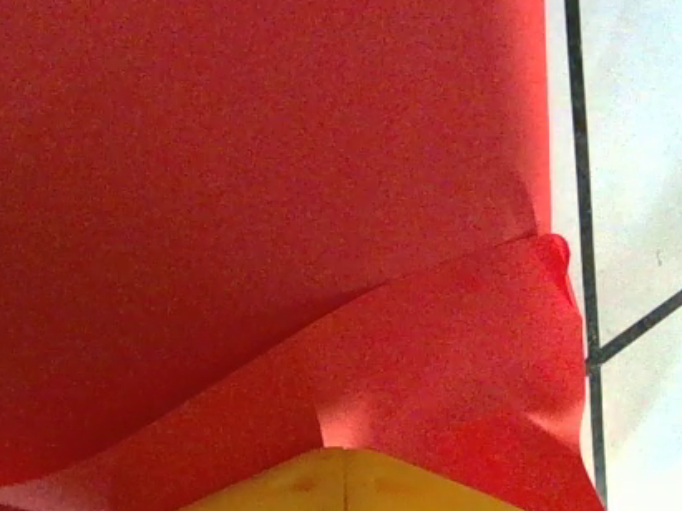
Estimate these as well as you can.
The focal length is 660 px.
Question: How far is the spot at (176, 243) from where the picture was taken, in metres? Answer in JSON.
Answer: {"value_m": 0.075}

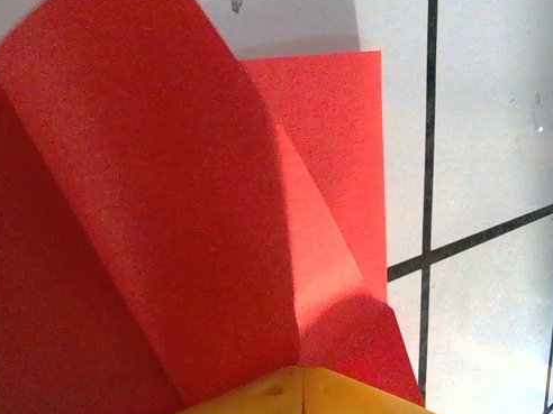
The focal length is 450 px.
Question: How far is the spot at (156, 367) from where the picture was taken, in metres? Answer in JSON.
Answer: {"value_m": 0.072}

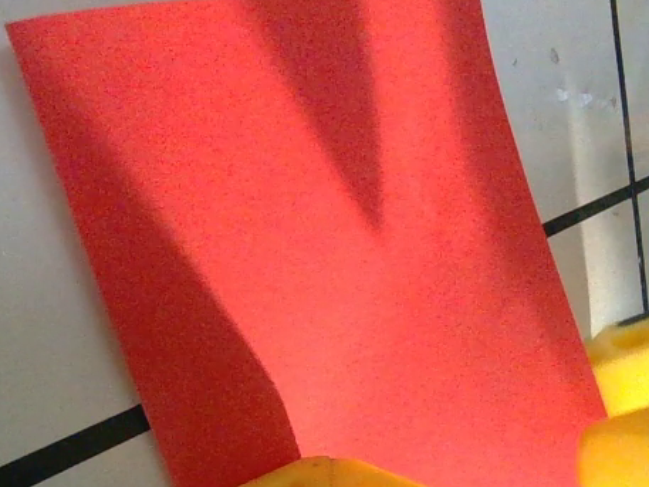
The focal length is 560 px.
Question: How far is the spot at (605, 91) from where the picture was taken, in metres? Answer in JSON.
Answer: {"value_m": 0.163}

